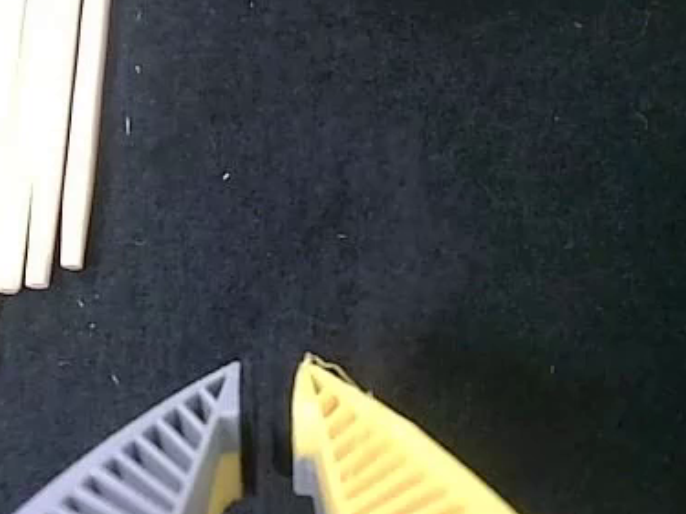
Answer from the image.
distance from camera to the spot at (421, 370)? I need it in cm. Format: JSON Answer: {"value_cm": 15.7}
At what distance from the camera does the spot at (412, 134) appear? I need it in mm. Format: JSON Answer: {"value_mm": 170}
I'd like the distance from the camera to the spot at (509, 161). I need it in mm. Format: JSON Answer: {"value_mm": 168}
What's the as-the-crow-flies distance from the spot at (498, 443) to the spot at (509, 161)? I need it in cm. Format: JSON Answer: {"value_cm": 5.5}
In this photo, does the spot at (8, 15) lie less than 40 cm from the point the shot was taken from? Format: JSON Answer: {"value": true}
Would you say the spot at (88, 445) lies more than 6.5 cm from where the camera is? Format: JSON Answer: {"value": true}
